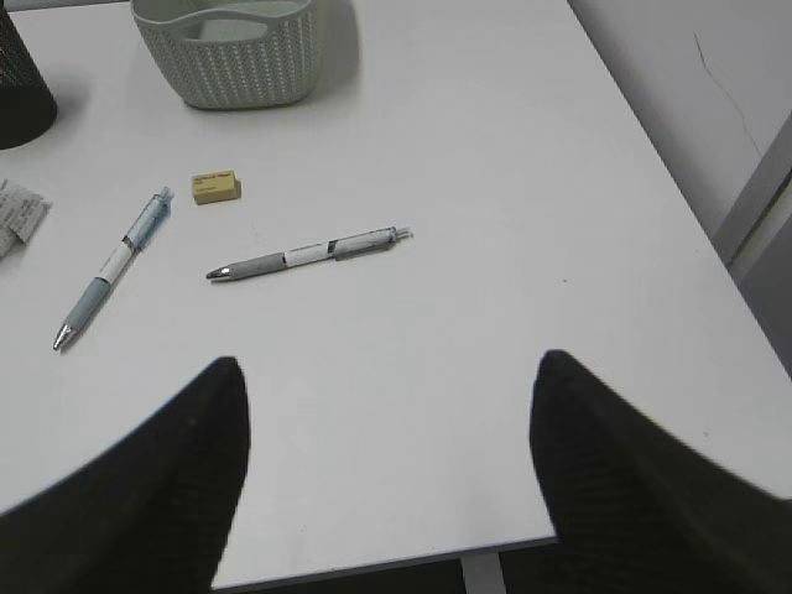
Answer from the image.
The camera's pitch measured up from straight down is 35°.
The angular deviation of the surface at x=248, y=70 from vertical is 9°.
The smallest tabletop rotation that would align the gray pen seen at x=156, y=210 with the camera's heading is 17°.
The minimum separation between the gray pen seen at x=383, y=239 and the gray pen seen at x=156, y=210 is 5.7 cm.
